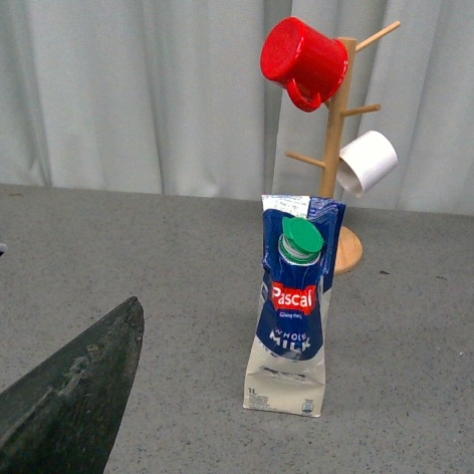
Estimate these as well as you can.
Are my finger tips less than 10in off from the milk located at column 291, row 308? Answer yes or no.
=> yes
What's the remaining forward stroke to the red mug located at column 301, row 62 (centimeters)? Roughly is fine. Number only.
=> 35
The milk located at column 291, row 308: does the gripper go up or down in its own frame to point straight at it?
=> down
